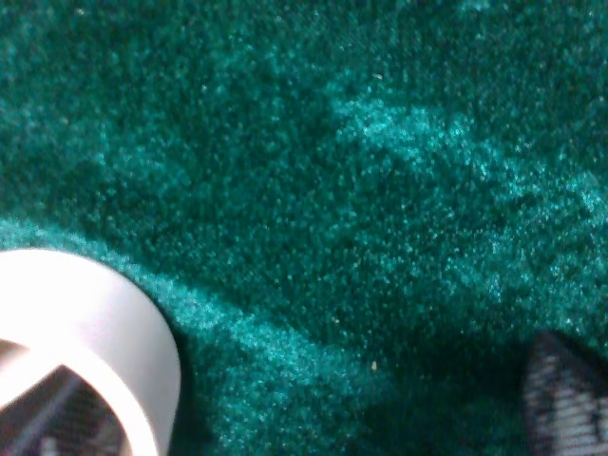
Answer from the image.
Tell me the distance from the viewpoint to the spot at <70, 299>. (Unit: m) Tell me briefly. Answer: Depth: 0.094 m.
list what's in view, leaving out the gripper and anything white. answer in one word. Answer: fabric
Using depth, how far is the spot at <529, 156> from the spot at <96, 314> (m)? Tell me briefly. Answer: Roughly 0.090 m.
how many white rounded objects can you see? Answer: there's one white rounded object.
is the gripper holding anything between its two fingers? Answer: no, the fingers are apart and nothing is gripped between them.
